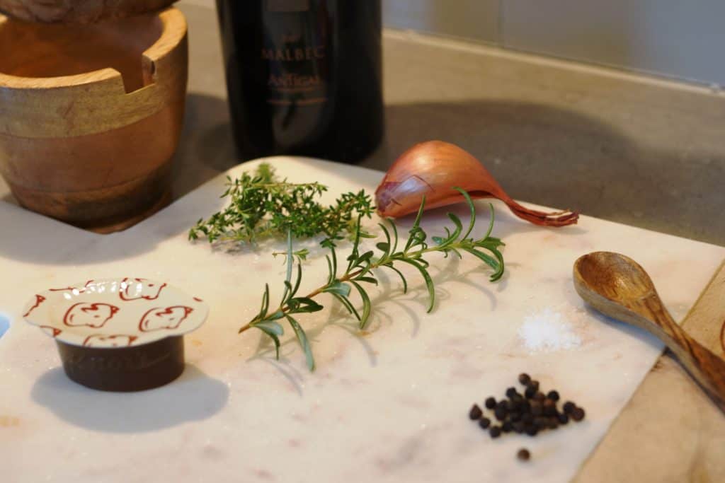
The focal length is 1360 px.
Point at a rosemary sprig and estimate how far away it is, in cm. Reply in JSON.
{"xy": [365, 273], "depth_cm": 49.5}
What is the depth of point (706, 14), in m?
0.643
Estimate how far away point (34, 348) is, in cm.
48.3
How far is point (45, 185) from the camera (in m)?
0.547
